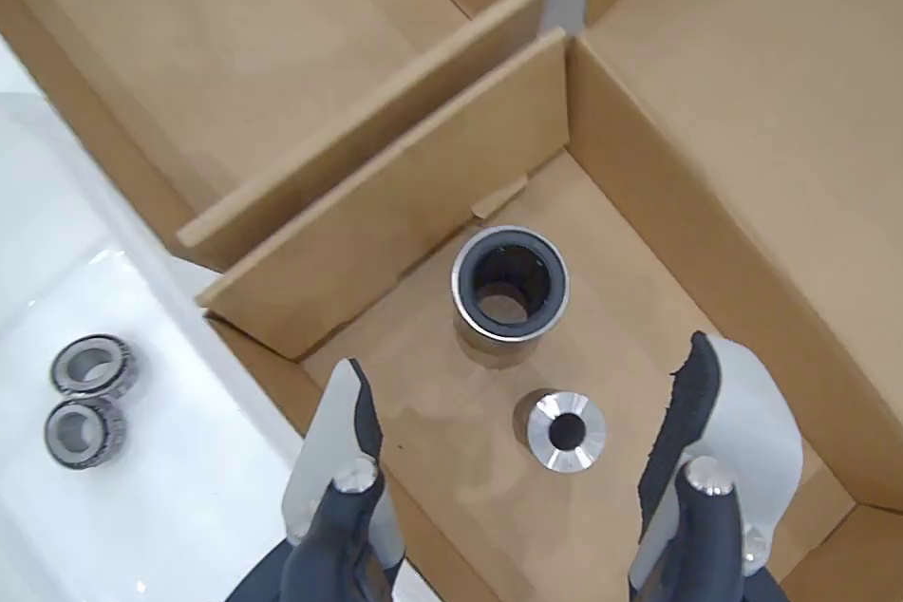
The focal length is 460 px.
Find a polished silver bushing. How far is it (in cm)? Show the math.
Location: (542, 444)
Edges: (524, 432), (606, 432)
Size in the image = 606 − 524 = 82 px
Actual size ≈ 3.8 cm
Distance from the camera = focal length × actual size / size in the image = 460 × 3.8 / 82 = 21.3 cm
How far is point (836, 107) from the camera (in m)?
0.174
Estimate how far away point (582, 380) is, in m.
0.261
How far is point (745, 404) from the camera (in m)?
0.090
